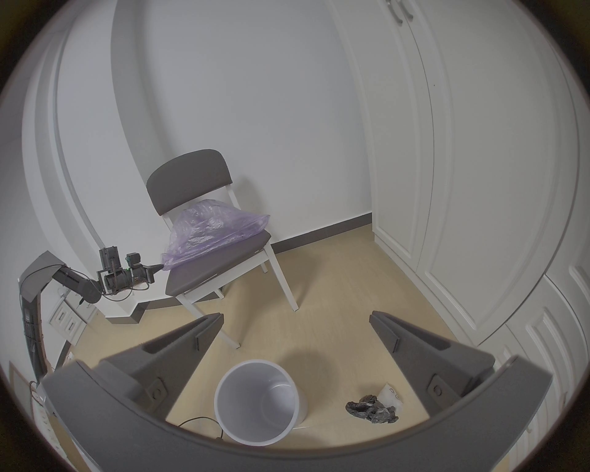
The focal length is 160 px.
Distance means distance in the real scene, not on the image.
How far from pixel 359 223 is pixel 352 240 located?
0.544ft

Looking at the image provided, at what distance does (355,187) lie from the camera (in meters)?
0.987

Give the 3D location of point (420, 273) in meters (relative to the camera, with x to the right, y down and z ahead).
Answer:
(0.538, 0.158, 0.562)

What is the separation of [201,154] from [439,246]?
1.016m

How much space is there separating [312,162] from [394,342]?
3.117 feet

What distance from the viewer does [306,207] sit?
1013mm

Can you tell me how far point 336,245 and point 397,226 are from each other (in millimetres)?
454

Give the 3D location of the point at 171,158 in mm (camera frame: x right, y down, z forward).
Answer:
(-717, -455, 723)

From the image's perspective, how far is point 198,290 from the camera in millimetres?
445

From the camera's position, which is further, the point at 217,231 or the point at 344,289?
the point at 344,289

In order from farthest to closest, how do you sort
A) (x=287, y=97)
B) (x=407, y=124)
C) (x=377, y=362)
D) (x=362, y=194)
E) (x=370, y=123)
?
(x=362, y=194) → (x=287, y=97) → (x=370, y=123) → (x=377, y=362) → (x=407, y=124)

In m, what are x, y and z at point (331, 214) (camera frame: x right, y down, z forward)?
(0.250, -0.154, 1.060)

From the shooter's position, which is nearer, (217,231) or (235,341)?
(217,231)

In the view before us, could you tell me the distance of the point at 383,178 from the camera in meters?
0.647

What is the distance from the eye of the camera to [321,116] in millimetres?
746

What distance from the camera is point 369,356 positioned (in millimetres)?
465

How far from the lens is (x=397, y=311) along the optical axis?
1.867ft

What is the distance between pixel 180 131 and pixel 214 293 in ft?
3.194

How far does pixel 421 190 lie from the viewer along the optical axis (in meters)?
0.444

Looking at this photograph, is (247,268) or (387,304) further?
(387,304)

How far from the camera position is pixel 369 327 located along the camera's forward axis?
55.7 centimetres

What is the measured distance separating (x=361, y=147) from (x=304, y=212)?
55.1 centimetres

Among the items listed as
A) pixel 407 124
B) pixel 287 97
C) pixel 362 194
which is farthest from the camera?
pixel 362 194
